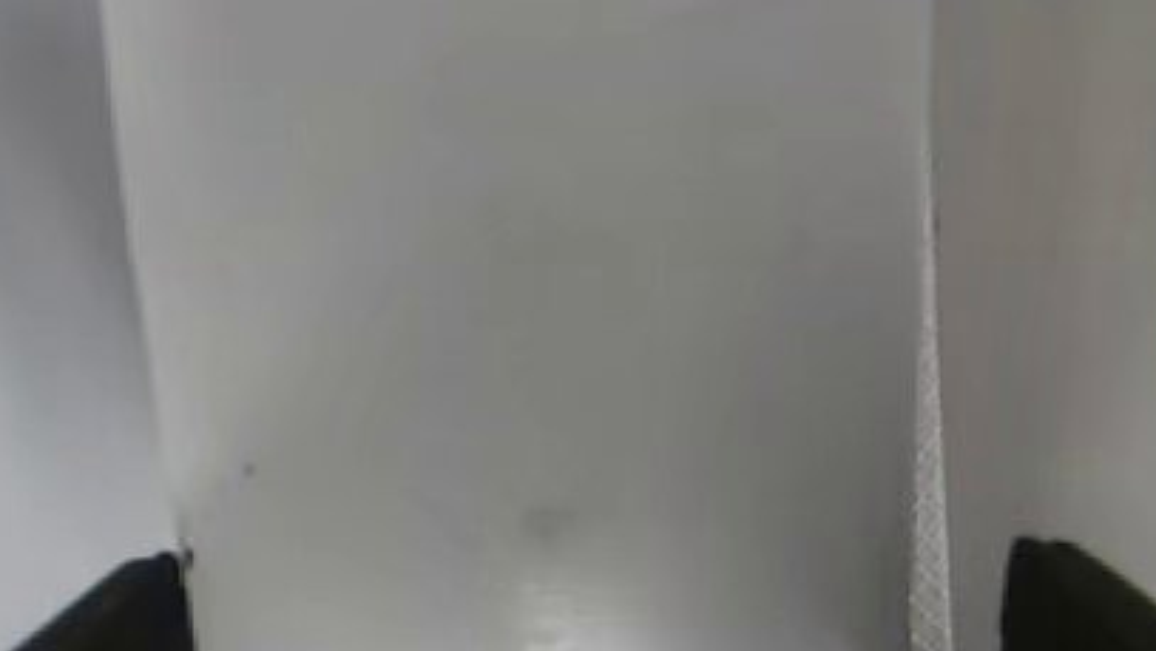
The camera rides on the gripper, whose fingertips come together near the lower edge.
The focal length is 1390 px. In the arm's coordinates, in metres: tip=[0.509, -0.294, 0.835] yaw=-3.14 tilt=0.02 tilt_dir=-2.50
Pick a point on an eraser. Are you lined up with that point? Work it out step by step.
Eraser: pixel (521, 348)
Going straight down, the gripper lands at: (584, 443)
Error right in the image ≈ -0.006 m
Error up in the image ≈ 0.026 m
Image right, in the arm's axes = (cos(yaw), sin(yaw)) = (cos(-3.14), sin(-3.14)) = (-1.000, -0.002)
Image up, in the arm's axes = (-sin(yaw), cos(yaw)) = (0.002, -1.000)
Move = error right · image right + error up · image up = -0.006 · (-1.000, -0.002) + 0.026 · (0.002, -1.000) = (0.006, -0.026) m
New position = tip + move = (0.509, -0.294) + (0.006, -0.026) = (0.515, -0.320) m
Distance to move = √(0.006² + (-0.026)²) = 0.027 m
Lined up (within 0.02 m)? 0.027 ≥ 0.02, so no
